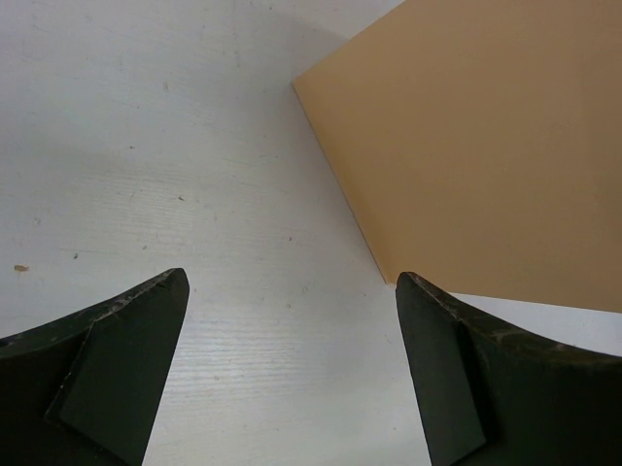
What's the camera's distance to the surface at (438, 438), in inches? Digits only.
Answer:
4.1
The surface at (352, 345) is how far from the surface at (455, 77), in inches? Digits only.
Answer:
9.4
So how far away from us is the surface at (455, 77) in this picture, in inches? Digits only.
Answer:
8.3
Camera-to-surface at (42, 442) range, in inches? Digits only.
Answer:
2.9
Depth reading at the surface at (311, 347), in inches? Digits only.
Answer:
12.9
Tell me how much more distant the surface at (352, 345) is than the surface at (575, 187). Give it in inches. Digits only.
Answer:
6.3
